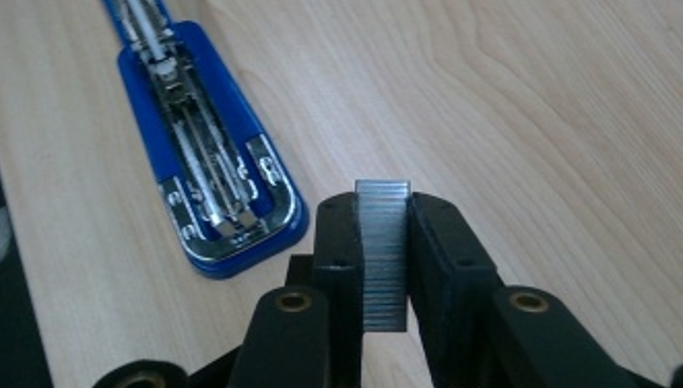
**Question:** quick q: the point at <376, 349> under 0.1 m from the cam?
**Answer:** No.

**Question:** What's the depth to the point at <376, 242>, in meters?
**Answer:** Approx. 0.100 m.

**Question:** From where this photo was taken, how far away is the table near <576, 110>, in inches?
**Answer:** Approx. 8.8 in.

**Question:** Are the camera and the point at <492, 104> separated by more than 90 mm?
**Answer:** Yes.

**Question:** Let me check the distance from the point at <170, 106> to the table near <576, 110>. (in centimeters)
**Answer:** Approx. 19.5 cm.

